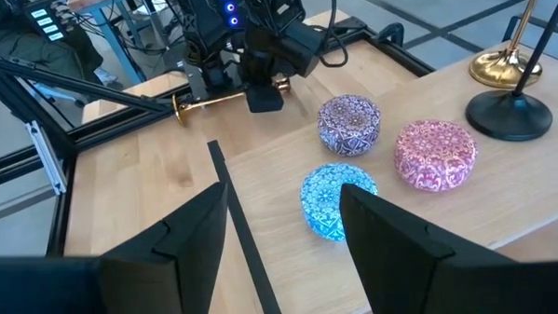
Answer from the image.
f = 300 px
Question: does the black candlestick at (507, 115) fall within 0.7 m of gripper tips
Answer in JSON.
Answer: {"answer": true}

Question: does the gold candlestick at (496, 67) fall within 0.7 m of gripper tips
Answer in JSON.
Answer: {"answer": true}

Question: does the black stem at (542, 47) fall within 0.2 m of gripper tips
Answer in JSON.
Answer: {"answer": false}

